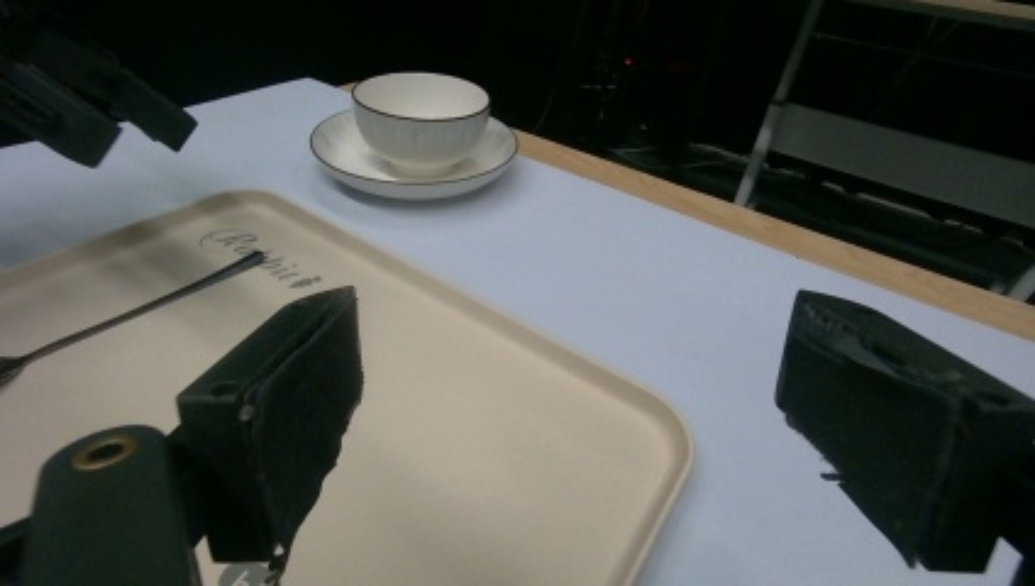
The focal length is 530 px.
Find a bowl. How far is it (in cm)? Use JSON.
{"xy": [418, 140], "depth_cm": 41.1}
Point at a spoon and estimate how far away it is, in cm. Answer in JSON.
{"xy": [76, 335], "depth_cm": 28.9}
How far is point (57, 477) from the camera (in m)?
0.056
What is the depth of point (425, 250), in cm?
38.7
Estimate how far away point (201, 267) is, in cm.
34.5
